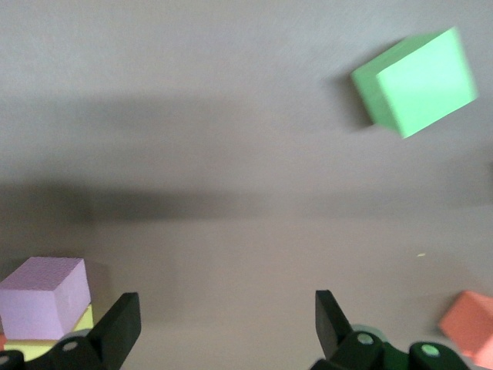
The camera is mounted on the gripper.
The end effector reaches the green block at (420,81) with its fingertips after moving 148 millimeters to the right, 134 millimeters up and 86 millimeters forward.
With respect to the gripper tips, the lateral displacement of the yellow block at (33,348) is 208 millimeters to the left.
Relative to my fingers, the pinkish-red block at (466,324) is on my right.
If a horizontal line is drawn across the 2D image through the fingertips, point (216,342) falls below it.
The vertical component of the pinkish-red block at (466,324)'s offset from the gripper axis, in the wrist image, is 132 millimeters down.
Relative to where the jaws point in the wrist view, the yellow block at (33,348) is 122 millimeters down.
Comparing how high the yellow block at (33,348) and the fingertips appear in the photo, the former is lower.
